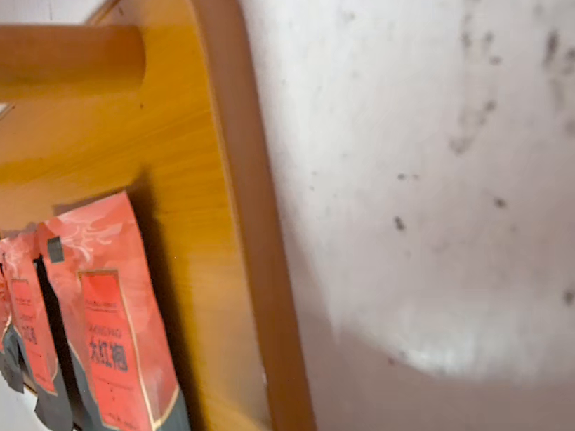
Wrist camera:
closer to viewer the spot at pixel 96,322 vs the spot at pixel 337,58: spot at pixel 337,58
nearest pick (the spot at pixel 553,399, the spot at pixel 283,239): spot at pixel 553,399
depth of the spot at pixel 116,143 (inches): 4.8
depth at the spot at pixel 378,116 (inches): 3.0
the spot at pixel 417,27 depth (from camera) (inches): 2.7
